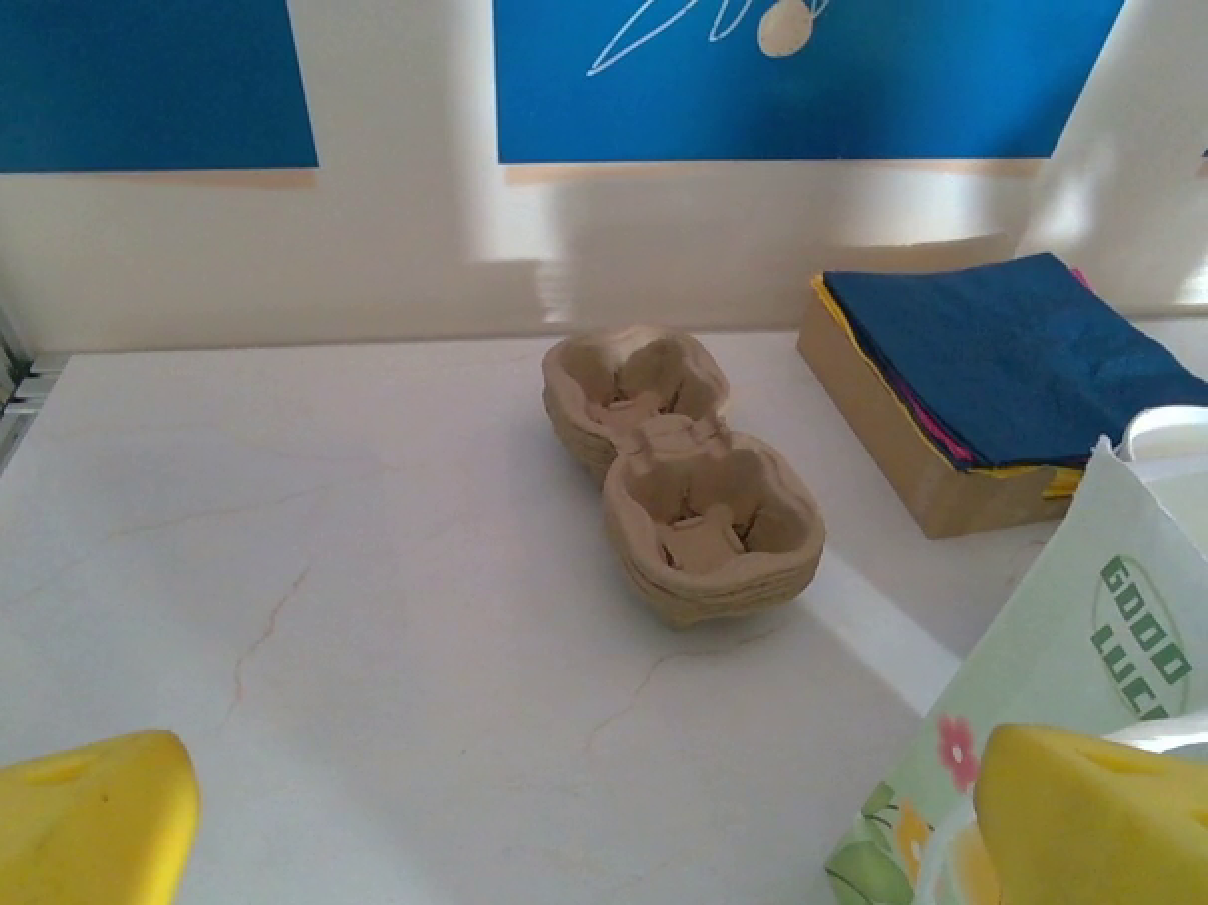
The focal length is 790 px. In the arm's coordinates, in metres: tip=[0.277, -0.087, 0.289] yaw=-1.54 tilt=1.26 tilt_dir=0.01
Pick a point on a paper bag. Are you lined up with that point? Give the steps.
Paper bag: at (1095, 648)
Where the gripper would land, going straight down: below the picture
Offset right in the picture ≈ 0.115 m
Offset up in the picture ≈ 0.052 m
Picture right, in the arm's axes = (cos(yaw), sin(yaw)) = (cos(-1.54), sin(-1.54)) = (0.031, -1.000)
Picture up, in the arm's axes = (-sin(yaw), cos(yaw)) = (1.000, 0.031)
Move = offset right × picture right + offset up × picture up = 0.115 × (0.031, -1.000) + 0.052 × (1.000, 0.031) = (0.056, -0.113) m
New position = tip + move = (0.277, -0.087) + (0.056, -0.113) = (0.333, -0.200) m
Length of the move = √(0.056² + (-0.113)²) = 0.126 m
Lined up (within 0.02 m)? 0.126 ≥ 0.02, so no
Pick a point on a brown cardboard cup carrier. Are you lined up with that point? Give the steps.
Brown cardboard cup carrier: at (714, 527)
Where the gripper would land, going straight down: below the picture
Offset right in the picture ≈ 0.092 m
Offset up in the picture ≈ 0.261 m
Picture right, in the arm's axes = (cos(yaw), sin(yaw)) = (cos(-1.54), sin(-1.54)) = (0.031, -1.000)
Picture up, in the arm's axes = (-sin(yaw), cos(yaw)) = (1.000, 0.031)
Move = offset right × picture right + offset up × picture up = 0.092 × (0.031, -1.000) + 0.261 × (1.000, 0.031) = (0.264, -0.084) m
New position = tip + move = (0.277, -0.087) + (0.264, -0.084) = (0.541, -0.171) m
Length of the move = √(0.264² + (-0.084)²) = 0.277 m
Lined up (within 0.02 m)? 0.277 ≥ 0.02, so no
